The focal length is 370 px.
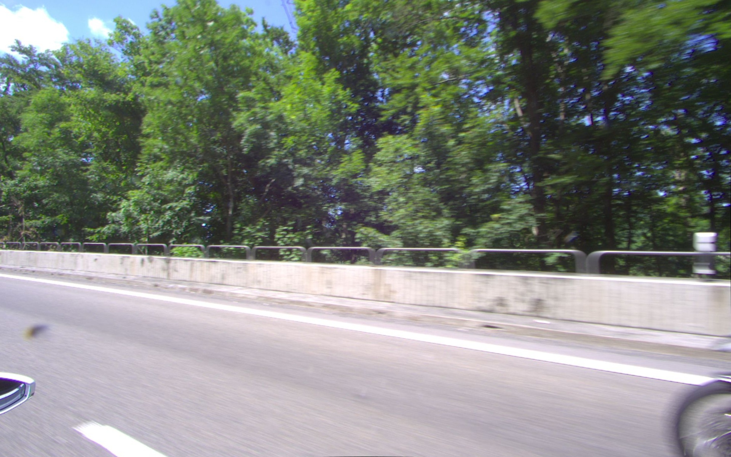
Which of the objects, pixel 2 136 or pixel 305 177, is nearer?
pixel 305 177

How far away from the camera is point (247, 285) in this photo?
10134mm

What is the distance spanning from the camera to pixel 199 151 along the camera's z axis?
65.0ft

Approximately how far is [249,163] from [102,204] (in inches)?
412

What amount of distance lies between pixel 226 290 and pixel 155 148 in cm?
901

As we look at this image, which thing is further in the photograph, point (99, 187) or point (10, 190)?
point (10, 190)

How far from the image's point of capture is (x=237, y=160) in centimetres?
2020

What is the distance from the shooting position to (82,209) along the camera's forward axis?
24.1 metres

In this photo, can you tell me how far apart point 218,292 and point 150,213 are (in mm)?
14780

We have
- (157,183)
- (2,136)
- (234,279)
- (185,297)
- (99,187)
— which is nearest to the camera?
(185,297)

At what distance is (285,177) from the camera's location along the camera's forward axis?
14205mm

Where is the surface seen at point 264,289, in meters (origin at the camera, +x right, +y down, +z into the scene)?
(-2.64, 1.34, 9.71)

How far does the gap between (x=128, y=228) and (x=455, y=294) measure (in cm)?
2303

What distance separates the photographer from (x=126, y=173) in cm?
2892

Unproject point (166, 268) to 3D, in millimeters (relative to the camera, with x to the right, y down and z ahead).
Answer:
(-6507, 1032, 12191)

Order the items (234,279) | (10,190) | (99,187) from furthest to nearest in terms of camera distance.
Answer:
1. (10,190)
2. (99,187)
3. (234,279)

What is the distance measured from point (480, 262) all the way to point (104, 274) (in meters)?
13.6

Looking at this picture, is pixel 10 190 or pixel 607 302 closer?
pixel 607 302

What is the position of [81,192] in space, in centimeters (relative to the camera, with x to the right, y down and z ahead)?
(-1758, -255, 2310)

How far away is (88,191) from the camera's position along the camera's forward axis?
24.4 m

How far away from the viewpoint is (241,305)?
8229mm

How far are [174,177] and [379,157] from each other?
11.4m

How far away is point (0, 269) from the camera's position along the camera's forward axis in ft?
55.4
